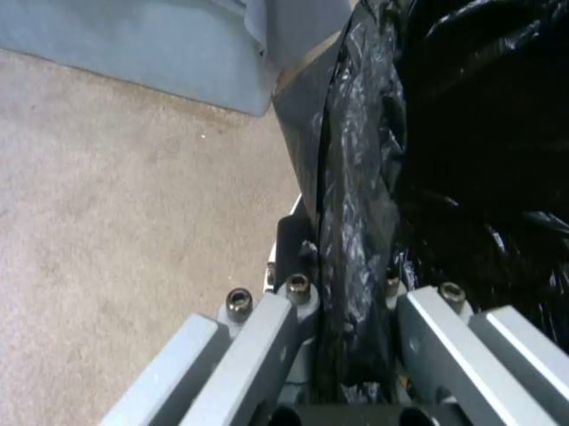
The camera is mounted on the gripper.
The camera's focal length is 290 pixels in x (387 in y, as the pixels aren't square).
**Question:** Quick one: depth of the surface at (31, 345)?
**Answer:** 39.3 cm

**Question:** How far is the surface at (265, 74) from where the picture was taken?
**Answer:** 45.8 cm

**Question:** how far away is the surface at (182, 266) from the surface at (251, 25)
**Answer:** 26.7 cm

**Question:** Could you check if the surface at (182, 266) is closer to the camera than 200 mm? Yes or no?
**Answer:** No

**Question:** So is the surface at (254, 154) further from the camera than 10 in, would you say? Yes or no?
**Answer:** Yes

